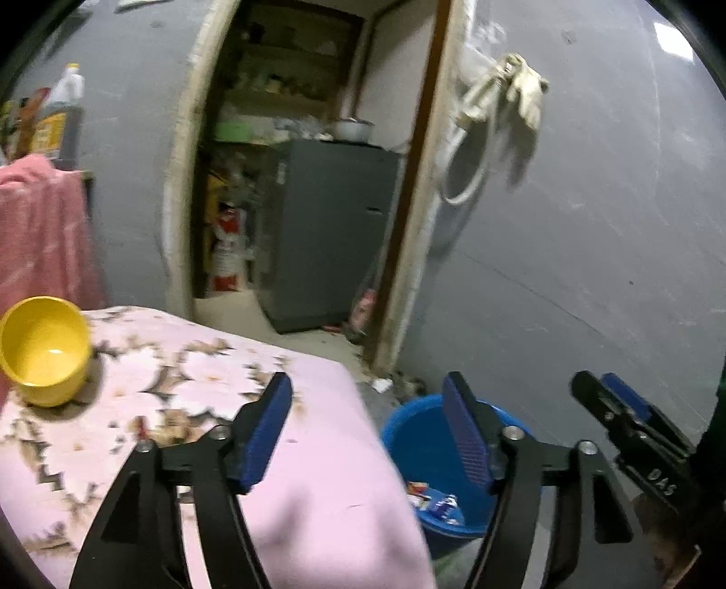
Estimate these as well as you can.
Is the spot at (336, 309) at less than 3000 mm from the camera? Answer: yes
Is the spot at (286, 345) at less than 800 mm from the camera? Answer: no
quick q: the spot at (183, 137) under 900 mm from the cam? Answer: yes
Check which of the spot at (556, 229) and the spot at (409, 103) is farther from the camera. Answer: Of the spot at (556, 229) and the spot at (409, 103), the more remote from the camera is the spot at (409, 103).
